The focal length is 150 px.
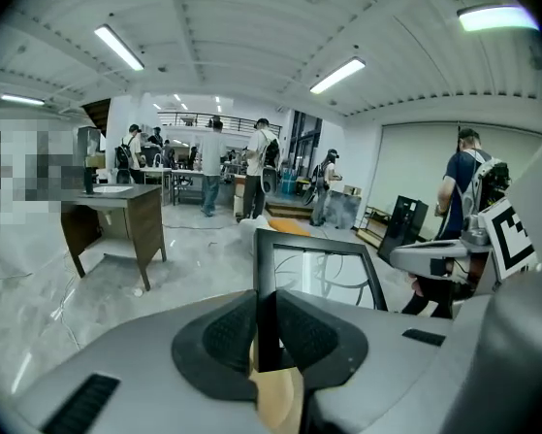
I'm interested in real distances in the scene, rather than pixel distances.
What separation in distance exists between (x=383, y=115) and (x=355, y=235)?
271.7 cm

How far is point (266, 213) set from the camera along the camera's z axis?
135.21 inches

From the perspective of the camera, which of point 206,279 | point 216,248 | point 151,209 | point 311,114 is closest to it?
point 151,209

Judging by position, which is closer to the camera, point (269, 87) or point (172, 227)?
point (172, 227)

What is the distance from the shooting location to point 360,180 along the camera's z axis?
10.430ft

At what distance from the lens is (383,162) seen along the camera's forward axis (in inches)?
107.75

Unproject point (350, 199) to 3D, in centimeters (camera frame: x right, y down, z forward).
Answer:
(179.6, -39.8, 310.0)

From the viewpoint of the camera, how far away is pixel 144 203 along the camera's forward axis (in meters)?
0.828

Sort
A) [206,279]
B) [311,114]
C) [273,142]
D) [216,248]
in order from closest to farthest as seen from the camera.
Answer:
[206,279] → [216,248] → [273,142] → [311,114]

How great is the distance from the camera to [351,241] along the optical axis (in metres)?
2.642

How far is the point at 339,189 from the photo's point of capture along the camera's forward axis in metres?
3.828

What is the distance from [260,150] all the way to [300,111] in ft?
7.254

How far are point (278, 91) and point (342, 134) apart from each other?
206.8 cm

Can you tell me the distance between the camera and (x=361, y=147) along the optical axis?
308.4cm

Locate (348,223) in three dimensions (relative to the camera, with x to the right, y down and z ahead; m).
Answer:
(1.825, 0.154, 3.243)

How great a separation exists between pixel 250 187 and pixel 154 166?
8.036 feet

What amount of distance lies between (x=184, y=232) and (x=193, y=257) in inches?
25.45

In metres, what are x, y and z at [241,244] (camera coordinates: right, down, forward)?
(-0.381, 0.357, 1.875)

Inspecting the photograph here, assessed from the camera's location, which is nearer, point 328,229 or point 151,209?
point 151,209

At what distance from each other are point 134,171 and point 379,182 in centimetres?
543.4

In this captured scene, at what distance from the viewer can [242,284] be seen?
1.204m

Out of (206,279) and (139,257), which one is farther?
(206,279)

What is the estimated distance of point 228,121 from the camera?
481.5cm
